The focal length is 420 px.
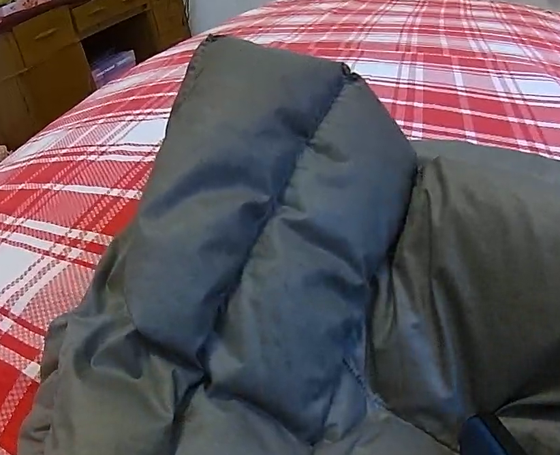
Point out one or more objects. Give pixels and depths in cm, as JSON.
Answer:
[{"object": "large grey puffer jacket", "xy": [519, 288], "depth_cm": 7.9}, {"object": "wooden desk", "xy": [63, 50], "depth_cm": 138.7}]

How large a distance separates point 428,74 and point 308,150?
0.331 meters

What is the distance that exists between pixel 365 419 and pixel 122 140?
1.019ft

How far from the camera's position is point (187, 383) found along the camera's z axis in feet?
0.220

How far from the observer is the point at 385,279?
0.306ft

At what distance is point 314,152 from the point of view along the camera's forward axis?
0.090 meters

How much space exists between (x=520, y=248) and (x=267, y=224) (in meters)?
0.055

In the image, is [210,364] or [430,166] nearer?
[210,364]

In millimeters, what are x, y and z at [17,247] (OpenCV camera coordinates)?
(-166, 7, 227)

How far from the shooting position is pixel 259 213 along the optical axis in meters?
0.081

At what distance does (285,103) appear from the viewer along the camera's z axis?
0.290 feet

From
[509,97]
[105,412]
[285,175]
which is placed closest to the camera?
[105,412]

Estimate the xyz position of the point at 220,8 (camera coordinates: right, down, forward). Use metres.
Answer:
(-0.328, -1.241, 2.106)

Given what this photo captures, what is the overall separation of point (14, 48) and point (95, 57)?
0.538 meters

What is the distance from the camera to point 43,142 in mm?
381

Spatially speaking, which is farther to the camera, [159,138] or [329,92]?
[159,138]

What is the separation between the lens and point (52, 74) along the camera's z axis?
1.366 m

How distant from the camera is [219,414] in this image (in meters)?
0.066
